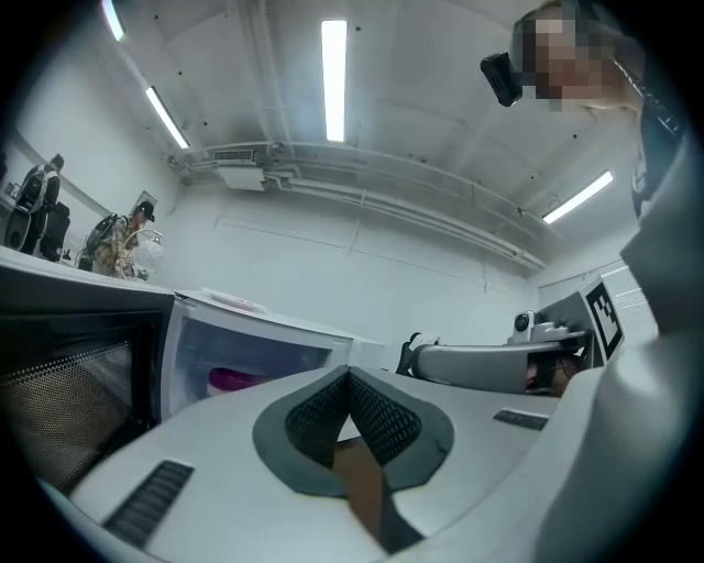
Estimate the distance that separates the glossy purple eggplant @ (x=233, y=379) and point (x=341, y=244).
2411mm

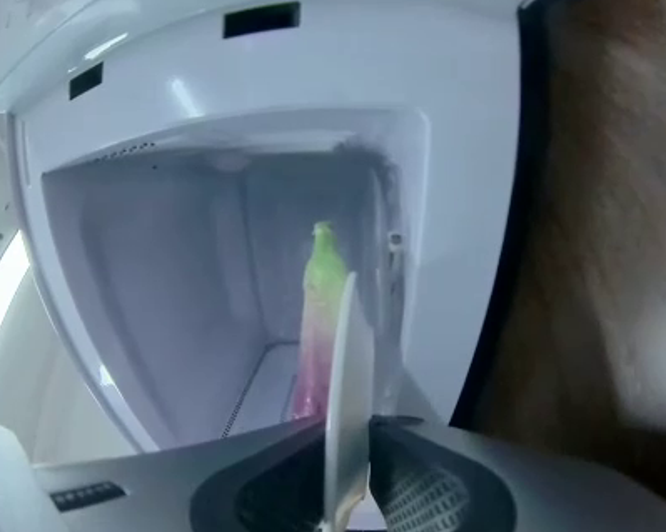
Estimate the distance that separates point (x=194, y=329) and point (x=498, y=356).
252mm

